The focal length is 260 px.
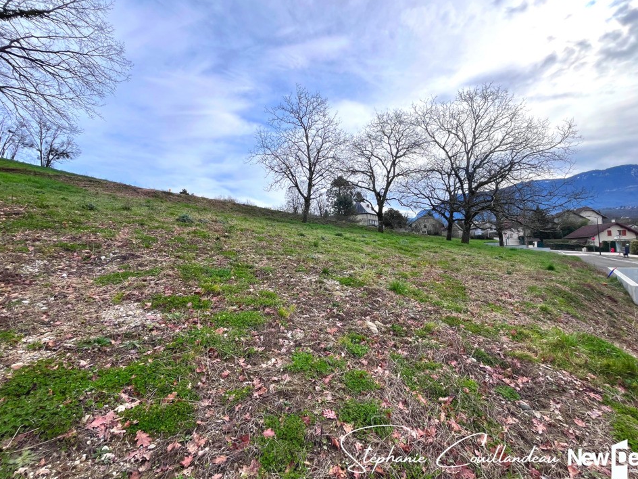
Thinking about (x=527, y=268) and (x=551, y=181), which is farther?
(x=551, y=181)

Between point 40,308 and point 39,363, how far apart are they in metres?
1.43

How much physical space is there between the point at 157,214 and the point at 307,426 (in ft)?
37.1

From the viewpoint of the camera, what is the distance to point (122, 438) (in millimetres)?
2173

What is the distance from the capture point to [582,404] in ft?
9.50

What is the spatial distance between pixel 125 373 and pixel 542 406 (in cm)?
447

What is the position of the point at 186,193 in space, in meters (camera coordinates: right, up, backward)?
(-10.88, 3.83, -21.57)

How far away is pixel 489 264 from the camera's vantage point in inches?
446

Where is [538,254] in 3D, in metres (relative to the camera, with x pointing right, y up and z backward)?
(18.91, -1.26, -22.26)

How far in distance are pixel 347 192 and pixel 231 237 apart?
66.8 feet

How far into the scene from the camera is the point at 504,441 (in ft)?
7.92

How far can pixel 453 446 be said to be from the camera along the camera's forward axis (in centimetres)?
236

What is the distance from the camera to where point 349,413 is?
8.57 ft

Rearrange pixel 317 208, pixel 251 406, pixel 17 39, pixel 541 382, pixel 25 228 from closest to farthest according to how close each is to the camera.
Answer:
pixel 251 406 < pixel 541 382 < pixel 25 228 < pixel 17 39 < pixel 317 208

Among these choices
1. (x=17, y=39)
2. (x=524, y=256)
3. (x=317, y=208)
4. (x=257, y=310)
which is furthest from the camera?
(x=317, y=208)

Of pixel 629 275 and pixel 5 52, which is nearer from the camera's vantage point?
pixel 5 52

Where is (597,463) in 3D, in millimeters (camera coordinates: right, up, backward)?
(2404, -1917, -2264)

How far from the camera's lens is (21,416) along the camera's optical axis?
7.17 feet

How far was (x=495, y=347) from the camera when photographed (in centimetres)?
394

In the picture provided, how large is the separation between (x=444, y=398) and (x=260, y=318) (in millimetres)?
2669

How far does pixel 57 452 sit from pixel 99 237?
19.8 feet

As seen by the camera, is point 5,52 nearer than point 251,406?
No

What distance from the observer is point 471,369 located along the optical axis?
3.39 metres
